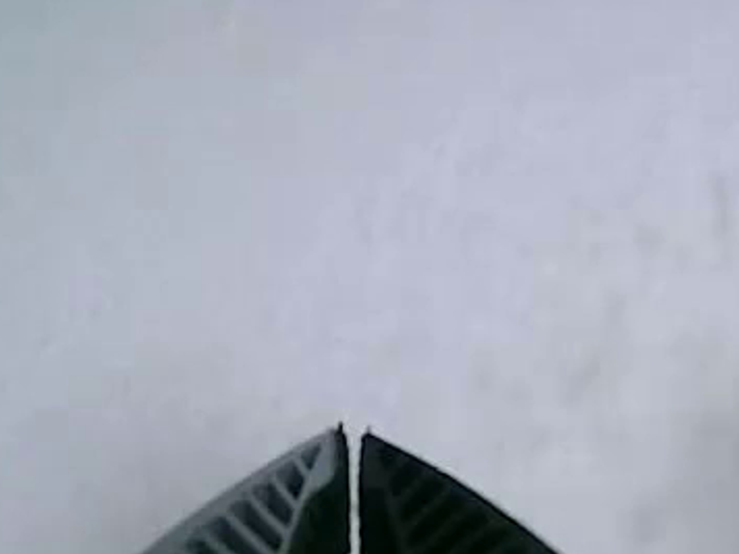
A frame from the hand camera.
Which of these two is further from the camera: the spot at (310, 140), the spot at (553, 451)? Return JSON. -> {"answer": "spot at (310, 140)"}
I'm wondering how far the spot at (310, 140) is from the spot at (225, 15). I need it in mm. Return JSON. -> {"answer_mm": 79}
Let me know the depth of the spot at (561, 23). I need it in mm. Return JSON. -> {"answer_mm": 286}
hey which is further back, the spot at (225, 15) or the spot at (177, 418)
Return JSON. -> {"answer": "spot at (225, 15)"}
Give the 3D distance separating the spot at (484, 177) and the spot at (553, 451). I need it in mm. Return JSON. -> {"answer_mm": 83}
Work out how far the spot at (690, 177) is from the camera's viewpoint. I need it in mm. Return JSON. -> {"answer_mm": 241}
If you measured straight from the spot at (561, 23) to the spot at (177, 418) with a ruler, what would you get (mm)? Return JSON. -> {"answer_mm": 162}
